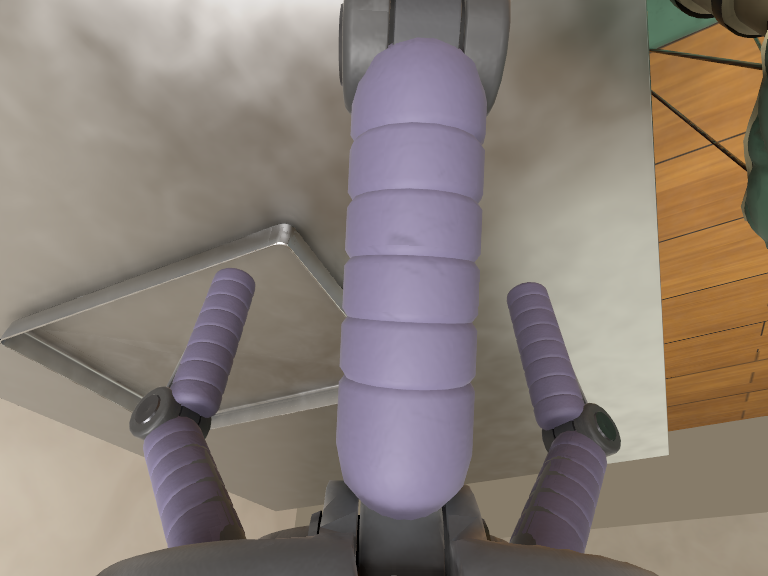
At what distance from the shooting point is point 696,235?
167.4 centimetres

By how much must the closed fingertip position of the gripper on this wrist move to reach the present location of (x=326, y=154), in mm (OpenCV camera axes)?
(-54, -102, 268)

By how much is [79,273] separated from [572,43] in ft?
1.86

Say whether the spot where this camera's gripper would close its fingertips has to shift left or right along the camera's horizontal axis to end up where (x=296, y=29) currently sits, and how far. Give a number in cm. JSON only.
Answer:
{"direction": "left", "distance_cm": 6.5}

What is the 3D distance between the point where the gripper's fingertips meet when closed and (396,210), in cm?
9.2

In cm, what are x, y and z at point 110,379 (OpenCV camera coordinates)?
(-43.9, 14.7, 69.9)

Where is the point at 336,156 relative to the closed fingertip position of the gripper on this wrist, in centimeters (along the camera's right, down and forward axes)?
(-4.5, -10.0, 26.9)

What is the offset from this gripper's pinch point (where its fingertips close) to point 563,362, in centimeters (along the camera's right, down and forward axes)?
(5.1, 4.2, -0.3)

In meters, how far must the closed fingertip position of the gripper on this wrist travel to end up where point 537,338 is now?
0.06

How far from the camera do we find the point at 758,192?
44.9cm

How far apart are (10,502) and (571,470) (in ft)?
6.80

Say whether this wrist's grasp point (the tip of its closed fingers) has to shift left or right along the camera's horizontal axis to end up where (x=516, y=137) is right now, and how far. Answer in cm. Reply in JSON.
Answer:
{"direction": "right", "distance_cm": 11.5}

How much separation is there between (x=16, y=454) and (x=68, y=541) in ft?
1.26

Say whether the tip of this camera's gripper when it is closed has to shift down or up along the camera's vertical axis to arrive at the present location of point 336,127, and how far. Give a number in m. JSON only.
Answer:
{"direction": "up", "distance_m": 0.119}

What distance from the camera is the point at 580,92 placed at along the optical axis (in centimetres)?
35.3

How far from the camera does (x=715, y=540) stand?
4492mm

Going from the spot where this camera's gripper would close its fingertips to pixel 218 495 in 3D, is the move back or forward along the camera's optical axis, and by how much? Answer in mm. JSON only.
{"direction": "back", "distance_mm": 36}

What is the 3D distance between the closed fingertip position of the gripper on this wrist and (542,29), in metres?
0.28

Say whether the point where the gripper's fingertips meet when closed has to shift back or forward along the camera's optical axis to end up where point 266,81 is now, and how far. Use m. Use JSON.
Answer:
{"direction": "forward", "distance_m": 0.219}

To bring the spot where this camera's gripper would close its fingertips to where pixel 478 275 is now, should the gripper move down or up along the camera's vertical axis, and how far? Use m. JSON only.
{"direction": "down", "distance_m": 0.019}
